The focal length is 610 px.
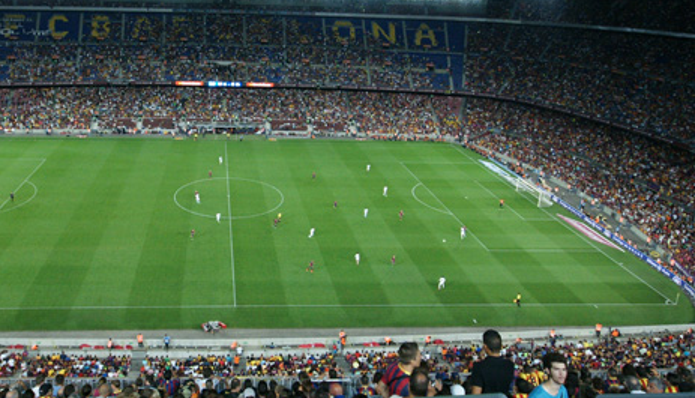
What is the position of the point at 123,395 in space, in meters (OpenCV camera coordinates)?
(-4.98, 4.38, 12.97)

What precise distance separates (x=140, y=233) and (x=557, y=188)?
34.1 meters

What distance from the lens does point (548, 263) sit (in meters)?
39.8

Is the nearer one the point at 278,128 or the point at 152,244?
the point at 152,244

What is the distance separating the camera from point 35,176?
4732cm

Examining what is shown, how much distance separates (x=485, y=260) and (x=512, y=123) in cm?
3353

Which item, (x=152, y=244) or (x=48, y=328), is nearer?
(x=48, y=328)

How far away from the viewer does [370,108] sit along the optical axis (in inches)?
2917

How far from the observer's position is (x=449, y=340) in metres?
29.8

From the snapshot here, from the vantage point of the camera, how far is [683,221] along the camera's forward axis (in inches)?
1783

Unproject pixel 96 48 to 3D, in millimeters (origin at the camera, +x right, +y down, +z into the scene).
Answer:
(-30808, -18484, 71440)

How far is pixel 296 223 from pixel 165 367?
19.9 metres

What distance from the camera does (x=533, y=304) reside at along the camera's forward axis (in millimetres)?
34585

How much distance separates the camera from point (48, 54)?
69.0m

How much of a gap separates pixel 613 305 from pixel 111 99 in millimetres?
55292

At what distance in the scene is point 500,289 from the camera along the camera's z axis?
35.9m

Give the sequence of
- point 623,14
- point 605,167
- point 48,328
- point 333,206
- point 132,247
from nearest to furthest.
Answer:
1. point 48,328
2. point 132,247
3. point 333,206
4. point 605,167
5. point 623,14

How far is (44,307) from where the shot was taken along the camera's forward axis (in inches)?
1135

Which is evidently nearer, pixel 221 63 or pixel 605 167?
pixel 605 167

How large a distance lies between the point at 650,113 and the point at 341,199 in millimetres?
27998

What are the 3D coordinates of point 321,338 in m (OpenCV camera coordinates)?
(-1.33, 6.63, 29.23)

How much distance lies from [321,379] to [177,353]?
27.3 ft

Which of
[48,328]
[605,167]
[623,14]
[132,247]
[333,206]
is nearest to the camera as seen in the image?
[48,328]
